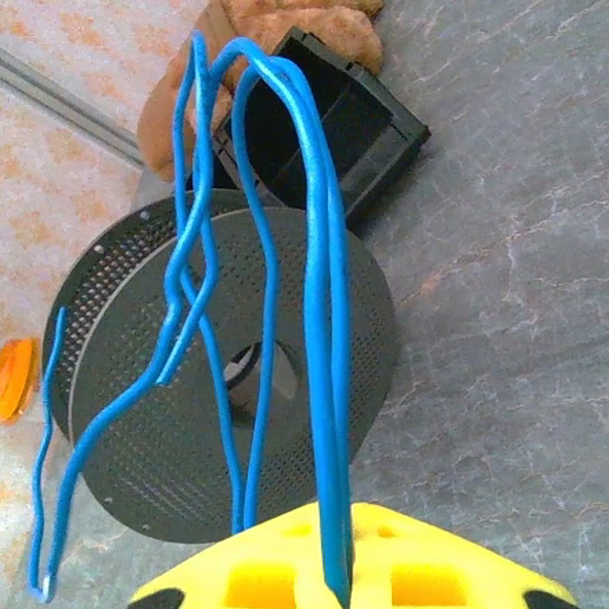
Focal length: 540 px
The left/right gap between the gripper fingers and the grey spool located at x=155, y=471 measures 10.1 centimetres left.
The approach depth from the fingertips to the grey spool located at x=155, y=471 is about 14.6 centimetres.
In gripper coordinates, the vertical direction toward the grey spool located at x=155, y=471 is down.
